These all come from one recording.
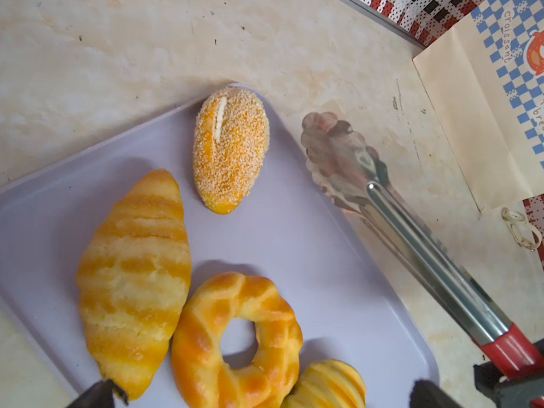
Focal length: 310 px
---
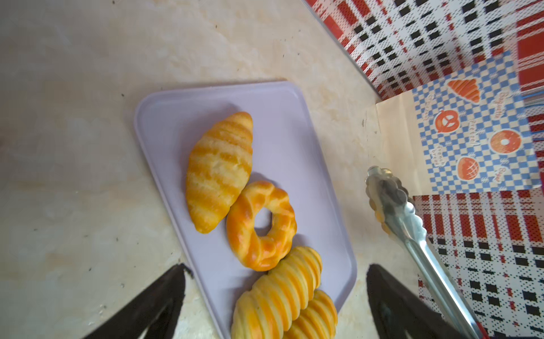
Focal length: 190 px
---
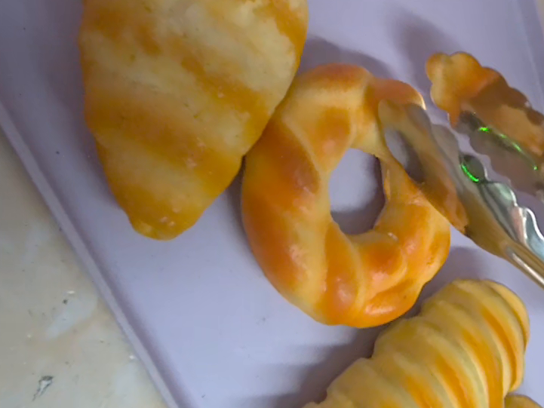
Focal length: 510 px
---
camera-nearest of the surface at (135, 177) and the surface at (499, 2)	surface at (135, 177)
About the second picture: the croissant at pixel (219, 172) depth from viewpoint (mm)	193
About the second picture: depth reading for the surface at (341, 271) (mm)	368
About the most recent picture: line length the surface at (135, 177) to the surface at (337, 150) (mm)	74
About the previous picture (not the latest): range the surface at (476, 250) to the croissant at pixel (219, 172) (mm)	829
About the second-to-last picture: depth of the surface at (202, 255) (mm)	211
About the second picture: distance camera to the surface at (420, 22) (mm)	483
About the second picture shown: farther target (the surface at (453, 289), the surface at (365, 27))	surface at (365, 27)
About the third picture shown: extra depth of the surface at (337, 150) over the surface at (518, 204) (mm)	37
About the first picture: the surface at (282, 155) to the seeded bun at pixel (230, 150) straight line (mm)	101
